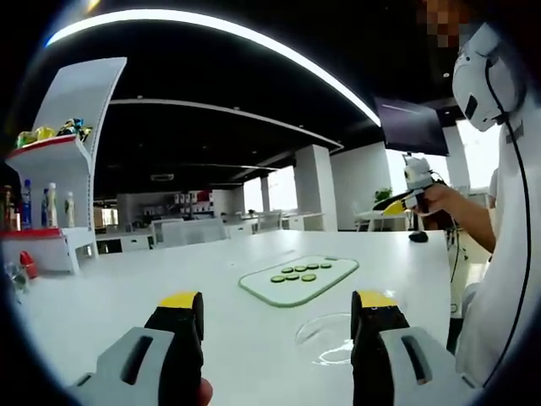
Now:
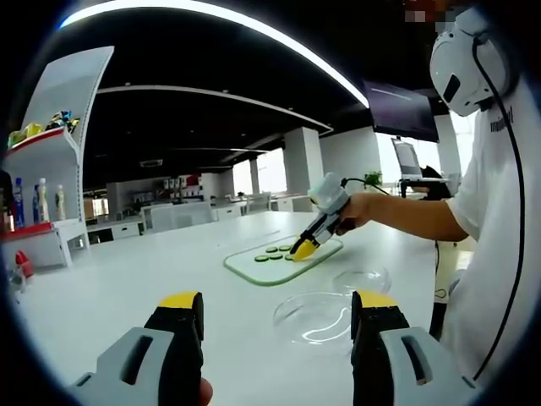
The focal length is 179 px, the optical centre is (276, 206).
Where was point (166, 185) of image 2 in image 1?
[176, 200]
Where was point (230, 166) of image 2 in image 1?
[241, 183]
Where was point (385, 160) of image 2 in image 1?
[395, 176]
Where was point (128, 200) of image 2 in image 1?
[139, 212]
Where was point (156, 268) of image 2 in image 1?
[168, 285]
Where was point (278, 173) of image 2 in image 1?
[289, 191]
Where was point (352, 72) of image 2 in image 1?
[360, 88]
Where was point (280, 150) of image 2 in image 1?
[291, 167]
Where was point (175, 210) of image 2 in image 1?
[186, 225]
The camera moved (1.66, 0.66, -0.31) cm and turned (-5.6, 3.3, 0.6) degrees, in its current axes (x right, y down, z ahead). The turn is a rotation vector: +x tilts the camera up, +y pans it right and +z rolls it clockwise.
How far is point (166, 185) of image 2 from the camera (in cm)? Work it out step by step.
Same point in image 1: (176, 200)
Lens distortion: too large to triangulate
Depth by eye ≈ 539.4 cm
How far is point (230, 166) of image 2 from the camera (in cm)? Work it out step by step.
Same point in image 1: (241, 183)
Lens distortion: small
Corrected for the turn = (241, 183) rotated by (5.6, -3.3, -0.6) degrees = (229, 165)
Parallax in x = 229 - 230 = -1 px, too small to triangulate
Depth by eye ≈ 602.3 cm
